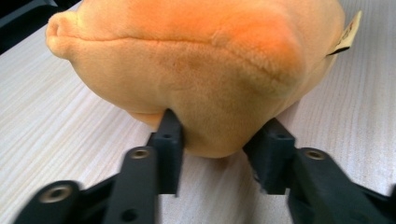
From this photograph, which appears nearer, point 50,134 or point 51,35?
point 51,35

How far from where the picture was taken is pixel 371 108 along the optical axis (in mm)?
120

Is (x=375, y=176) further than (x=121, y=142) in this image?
No

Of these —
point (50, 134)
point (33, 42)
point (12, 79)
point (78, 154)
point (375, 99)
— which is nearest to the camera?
point (375, 99)

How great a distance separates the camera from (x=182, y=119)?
85 mm

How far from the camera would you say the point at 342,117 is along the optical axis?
121 mm

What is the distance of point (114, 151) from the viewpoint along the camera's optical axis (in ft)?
0.482

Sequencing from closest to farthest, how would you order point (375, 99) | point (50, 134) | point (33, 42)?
1. point (375, 99)
2. point (50, 134)
3. point (33, 42)

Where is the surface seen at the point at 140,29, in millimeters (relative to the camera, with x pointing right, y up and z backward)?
(-22, 32, -77)

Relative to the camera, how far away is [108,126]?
0.164 metres

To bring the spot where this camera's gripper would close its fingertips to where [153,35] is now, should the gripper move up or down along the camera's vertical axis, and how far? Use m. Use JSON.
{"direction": "up", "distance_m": 0.039}

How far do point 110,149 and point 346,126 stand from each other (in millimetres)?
156

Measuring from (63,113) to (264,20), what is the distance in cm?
19.6

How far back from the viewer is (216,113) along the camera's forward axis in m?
0.077

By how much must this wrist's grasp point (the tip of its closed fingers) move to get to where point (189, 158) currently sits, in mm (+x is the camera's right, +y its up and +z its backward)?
(-15, -22, -16)

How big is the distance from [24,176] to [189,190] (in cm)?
13.2

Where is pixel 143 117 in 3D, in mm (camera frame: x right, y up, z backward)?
(-30, -3, -110)

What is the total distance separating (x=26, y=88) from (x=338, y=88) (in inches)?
12.31

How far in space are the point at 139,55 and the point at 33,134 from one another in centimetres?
16.8

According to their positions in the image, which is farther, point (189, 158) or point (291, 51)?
point (189, 158)

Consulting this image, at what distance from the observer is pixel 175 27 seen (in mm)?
82

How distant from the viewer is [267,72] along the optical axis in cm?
6.1

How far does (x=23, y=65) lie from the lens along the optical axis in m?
0.276

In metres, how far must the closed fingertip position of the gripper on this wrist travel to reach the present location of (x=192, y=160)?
0.031

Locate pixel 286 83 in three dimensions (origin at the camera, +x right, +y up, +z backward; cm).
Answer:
(2.7, 0.9, -6.2)

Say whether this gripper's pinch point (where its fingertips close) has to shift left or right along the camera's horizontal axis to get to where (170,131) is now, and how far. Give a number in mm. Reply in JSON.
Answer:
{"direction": "left", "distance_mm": 20}

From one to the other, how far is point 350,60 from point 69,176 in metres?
0.219
